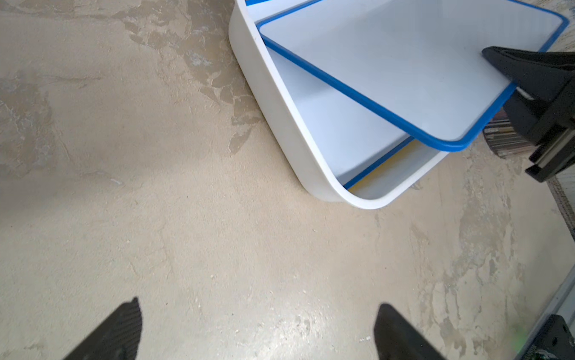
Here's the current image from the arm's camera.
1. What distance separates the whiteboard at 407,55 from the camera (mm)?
About 274 millimetres.
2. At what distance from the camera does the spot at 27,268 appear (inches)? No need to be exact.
About 8 inches from the camera.
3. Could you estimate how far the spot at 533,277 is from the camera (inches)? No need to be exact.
It's roughly 19 inches from the lens.
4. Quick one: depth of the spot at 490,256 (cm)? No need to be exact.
About 44 centimetres.
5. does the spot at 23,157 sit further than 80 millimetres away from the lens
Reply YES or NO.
YES
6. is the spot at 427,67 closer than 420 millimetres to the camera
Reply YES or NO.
YES
